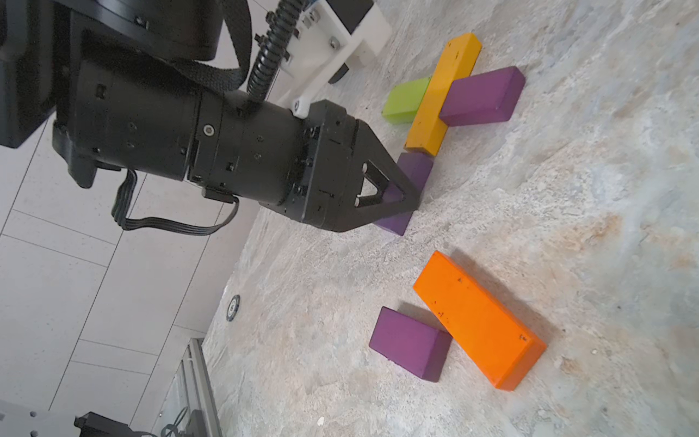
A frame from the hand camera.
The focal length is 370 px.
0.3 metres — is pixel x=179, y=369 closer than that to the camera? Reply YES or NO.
NO
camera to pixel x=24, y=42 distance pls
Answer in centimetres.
Pixel x=24, y=42 sits about 18 centimetres away.
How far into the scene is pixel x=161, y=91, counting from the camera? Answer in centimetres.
Close to 21 centimetres.
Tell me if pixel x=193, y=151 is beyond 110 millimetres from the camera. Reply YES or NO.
YES
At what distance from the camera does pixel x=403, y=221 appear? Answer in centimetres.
Roughly 30 centimetres from the viewpoint.
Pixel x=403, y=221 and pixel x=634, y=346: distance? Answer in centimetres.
My estimate is 19 centimetres.
